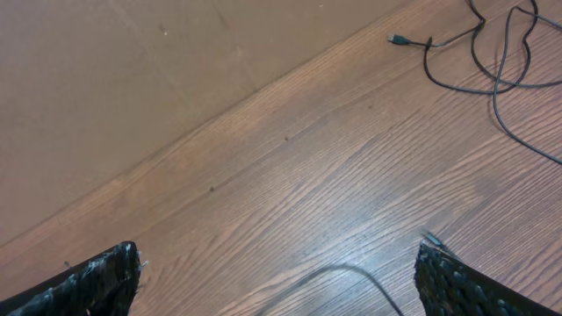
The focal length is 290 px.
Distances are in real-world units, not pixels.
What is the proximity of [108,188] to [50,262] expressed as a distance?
0.603 feet

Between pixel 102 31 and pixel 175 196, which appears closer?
pixel 102 31

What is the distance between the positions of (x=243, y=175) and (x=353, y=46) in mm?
389

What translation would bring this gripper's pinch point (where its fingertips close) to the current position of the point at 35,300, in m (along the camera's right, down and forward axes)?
(-0.051, -0.004, -0.035)

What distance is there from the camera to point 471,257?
1.366 ft

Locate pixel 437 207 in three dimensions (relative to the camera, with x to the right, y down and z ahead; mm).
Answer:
(252, 79, 459)

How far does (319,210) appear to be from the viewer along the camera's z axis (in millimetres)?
505

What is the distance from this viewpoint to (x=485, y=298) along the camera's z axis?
6.5 centimetres

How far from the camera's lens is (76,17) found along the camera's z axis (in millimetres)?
409

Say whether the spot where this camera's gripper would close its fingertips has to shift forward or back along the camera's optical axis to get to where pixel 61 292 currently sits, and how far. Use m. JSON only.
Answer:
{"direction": "back", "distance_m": 0.032}

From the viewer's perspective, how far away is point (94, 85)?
48.7 cm

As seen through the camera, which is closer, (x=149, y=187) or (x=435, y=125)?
(x=435, y=125)

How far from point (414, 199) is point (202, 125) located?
18.41 inches

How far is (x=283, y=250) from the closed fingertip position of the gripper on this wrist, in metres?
0.412

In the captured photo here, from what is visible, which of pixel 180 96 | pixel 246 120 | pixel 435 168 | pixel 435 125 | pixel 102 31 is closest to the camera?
pixel 102 31

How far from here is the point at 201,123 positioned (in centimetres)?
65.9

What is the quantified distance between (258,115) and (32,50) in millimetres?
389

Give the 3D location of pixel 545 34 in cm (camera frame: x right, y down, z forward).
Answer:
(51.4, -24.2, 55.3)

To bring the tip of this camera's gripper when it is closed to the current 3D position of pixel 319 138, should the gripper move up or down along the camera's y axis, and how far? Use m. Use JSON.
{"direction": "up", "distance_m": 0.074}

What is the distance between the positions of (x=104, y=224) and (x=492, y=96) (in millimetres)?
811

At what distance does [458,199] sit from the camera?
0.457 m

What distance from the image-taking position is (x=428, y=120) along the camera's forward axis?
0.532m

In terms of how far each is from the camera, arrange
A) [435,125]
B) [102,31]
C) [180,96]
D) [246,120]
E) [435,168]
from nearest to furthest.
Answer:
[102,31] → [435,168] → [435,125] → [180,96] → [246,120]

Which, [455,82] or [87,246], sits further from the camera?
[87,246]

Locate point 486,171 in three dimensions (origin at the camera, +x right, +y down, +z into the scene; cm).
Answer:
(33.7, 2.1, 46.6)

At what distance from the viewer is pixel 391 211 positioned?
0.474 m

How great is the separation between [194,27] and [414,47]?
45.8 centimetres
